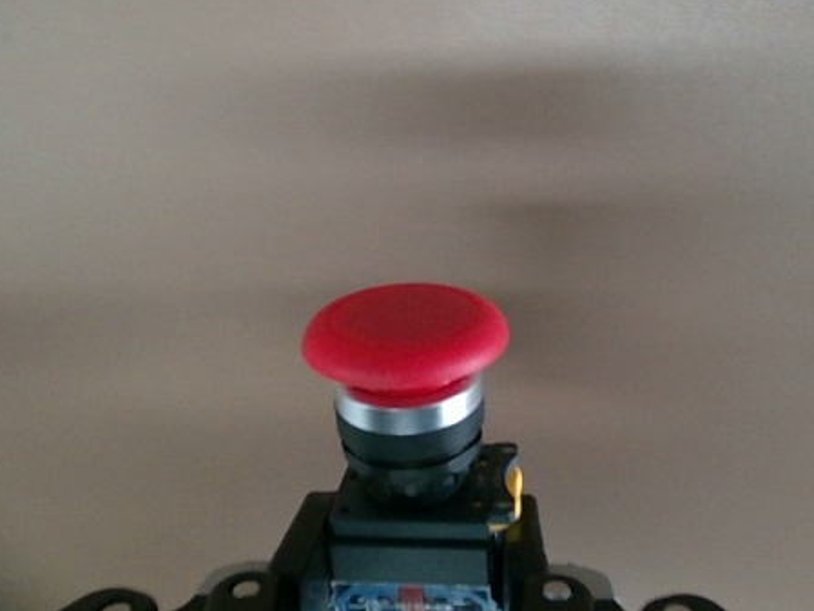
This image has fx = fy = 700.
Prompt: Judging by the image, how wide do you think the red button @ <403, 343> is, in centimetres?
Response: About 4.0 centimetres.

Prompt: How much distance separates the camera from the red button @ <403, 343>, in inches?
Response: About 5.2 inches.

